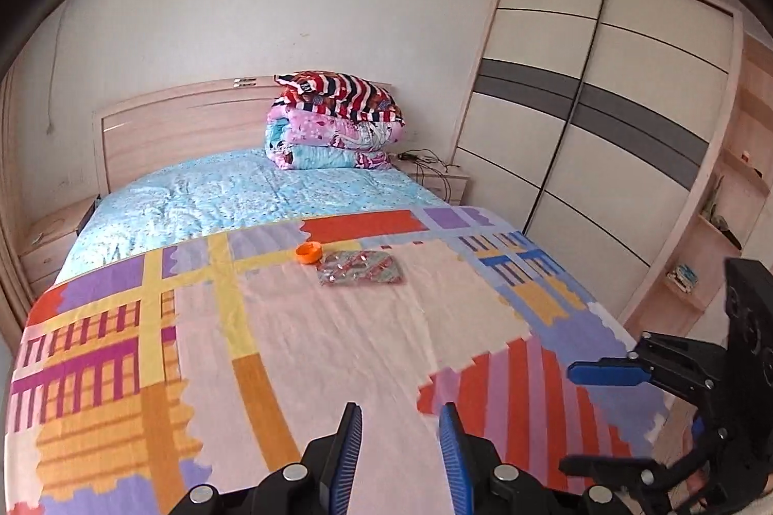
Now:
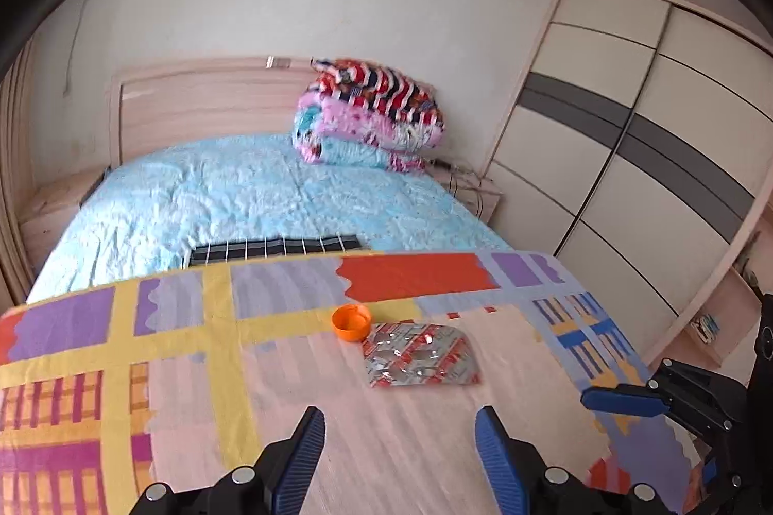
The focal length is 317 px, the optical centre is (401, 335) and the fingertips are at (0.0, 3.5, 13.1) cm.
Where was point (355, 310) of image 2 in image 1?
[310, 245]
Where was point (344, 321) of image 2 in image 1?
[304, 253]
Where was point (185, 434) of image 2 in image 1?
[198, 322]
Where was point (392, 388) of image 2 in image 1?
[335, 285]
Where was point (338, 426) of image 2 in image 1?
[300, 308]
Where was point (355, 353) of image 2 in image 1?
[311, 270]
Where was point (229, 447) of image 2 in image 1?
[227, 325]
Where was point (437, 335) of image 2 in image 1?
[370, 256]
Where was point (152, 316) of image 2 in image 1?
[174, 266]
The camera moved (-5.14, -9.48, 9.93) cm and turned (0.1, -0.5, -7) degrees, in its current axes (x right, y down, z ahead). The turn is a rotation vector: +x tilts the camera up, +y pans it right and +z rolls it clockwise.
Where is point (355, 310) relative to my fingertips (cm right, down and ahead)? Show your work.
Same point in image 1: (310, 245)
Lens distortion: too large to triangulate
Depth by eye ~ 24.7 cm
Right of the camera = (x - centre x) * depth / focal length = (355 - 401) * 24.7 / 317 = -3.6 cm
Down from the camera = (y - centre y) * depth / focal length = (310 - 335) * 24.7 / 317 = -1.9 cm
From the fingertips = (right, down, depth) - fingertips = (-3.6, -1.9, 24.7) - (0.0, 3.5, 13.1) = (-3.6, -5.4, 11.6) cm
Would the fingertips close on that exact spot? no
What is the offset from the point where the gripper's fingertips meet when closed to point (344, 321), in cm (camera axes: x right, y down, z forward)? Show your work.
Same point in image 1: (304, 253)
Lens distortion: too large to triangulate
Depth by eye ~ 24.5 cm
Right of the camera = (x - centre x) * depth / focal length = (344 - 401) * 24.5 / 317 = -4.4 cm
Down from the camera = (y - centre y) * depth / focal length = (321 - 335) * 24.5 / 317 = -1.1 cm
From the fingertips = (right, down, depth) - fingertips = (-4.4, -1.1, 24.5) - (0.0, 3.5, 13.1) = (-4.4, -4.6, 11.4) cm
Would the fingertips close on that exact spot? no
